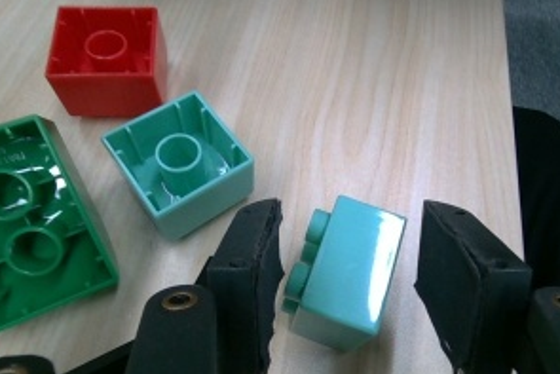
Which word wrongly describes where the light teal brick at 346,270 is relative to the green brick at 10,219, right or left? left
Which direction would be a mistaken instruction for sliding from the light teal brick at 346,270 over to the green brick at 10,219 in this image, right or left? right
